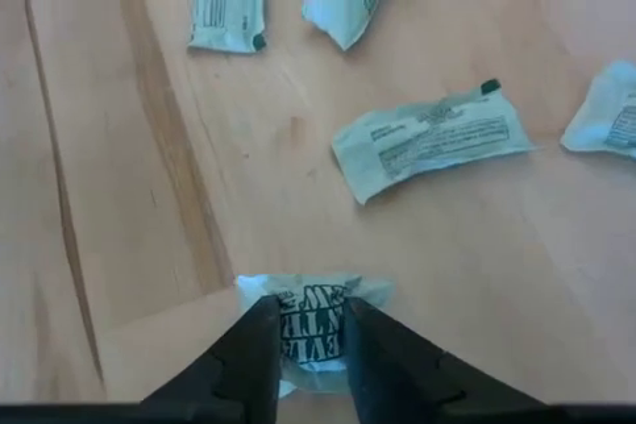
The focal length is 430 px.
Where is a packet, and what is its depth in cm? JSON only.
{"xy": [418, 138], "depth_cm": 12.9}
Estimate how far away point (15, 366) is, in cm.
11.9
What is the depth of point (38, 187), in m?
0.138
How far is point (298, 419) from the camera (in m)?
0.111
